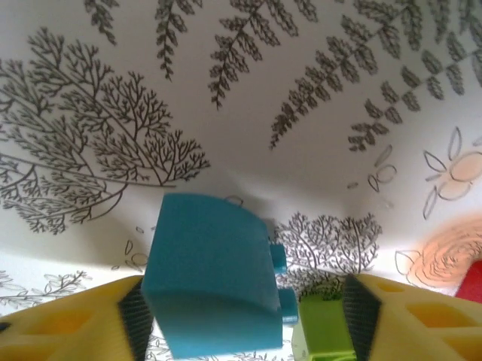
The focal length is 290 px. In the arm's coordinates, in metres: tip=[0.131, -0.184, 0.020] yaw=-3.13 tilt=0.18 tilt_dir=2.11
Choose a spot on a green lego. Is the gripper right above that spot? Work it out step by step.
Green lego: pixel (324, 331)
Where the gripper would land: (249, 288)
Gap right in the picture: about 0.026 m
Gap up in the picture: about -0.020 m
Picture right, in the arm's axes = (cos(yaw), sin(yaw)) = (cos(-3.13), sin(-3.13)) = (-1.000, -0.012)
Picture up, in the arm's axes = (-sin(yaw), cos(yaw)) = (0.012, -1.000)
Move = gap right * picture right + gap up * picture up = 0.026 * (-1.000, -0.012) + (-0.020) * (0.012, -1.000) = (-0.026, 0.020) m
New position = tip + move = (0.131, -0.184) + (-0.026, 0.020) = (0.105, -0.164) m
Length of the move = sqrt((-0.026)^2 + 0.020^2) = 0.033 m
Lined up (within 0.02 m)? 0.033 >= 0.02, so no
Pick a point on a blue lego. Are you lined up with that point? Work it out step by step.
Blue lego: pixel (211, 271)
Where the gripper would land: (249, 288)
Gap right in the picture: about -0.010 m
Gap up in the picture: about 0.029 m
Picture right, in the arm's axes = (cos(yaw), sin(yaw)) = (cos(-3.13), sin(-3.13)) = (-1.000, -0.012)
Picture up, in the arm's axes = (-sin(yaw), cos(yaw)) = (0.012, -1.000)
Move = gap right * picture right + gap up * picture up = -0.010 * (-1.000, -0.012) + 0.029 * (0.012, -1.000) = (0.010, -0.029) m
New position = tip + move = (0.131, -0.184) + (0.010, -0.029) = (0.141, -0.213) m
Length of the move = sqrt(0.010^2 + (-0.029)^2) = 0.031 m
Lined up (within 0.02 m)? 0.031 >= 0.02, so no
